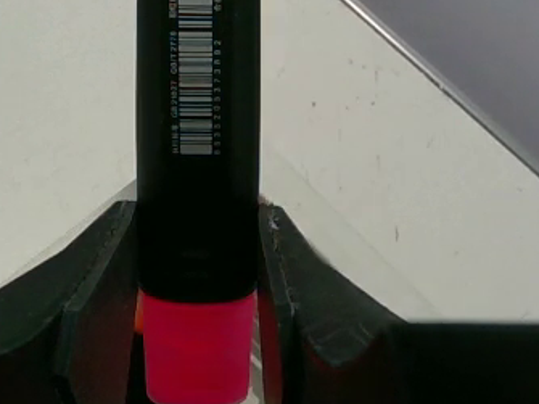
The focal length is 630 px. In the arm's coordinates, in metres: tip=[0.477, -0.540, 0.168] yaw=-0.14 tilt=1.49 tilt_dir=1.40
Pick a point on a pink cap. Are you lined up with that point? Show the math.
Pink cap: at (198, 354)
Spot straight below the gripper: (198, 218)
Gap right in the picture ~ 0.004 m
Gap up in the picture ~ -0.029 m
Picture right, in the arm's axes = (cos(yaw), sin(yaw)) = (cos(-0.14), sin(-0.14)) = (0.990, -0.140)
Picture up, in the arm's axes = (-sin(yaw), cos(yaw)) = (0.140, 0.990)
Move = gap right * picture right + gap up * picture up = 0.004 * (0.990, -0.140) + (-0.029) * (0.140, 0.990) = (0.000, -0.029) m
New position = tip + move = (0.477, -0.540) + (0.000, -0.029) = (0.477, -0.569) m
Distance to move = sqrt(0.000**2 + (-0.029)**2) = 0.029 m
Lined up (within 0.02 m)? 0.029 >= 0.02, so no
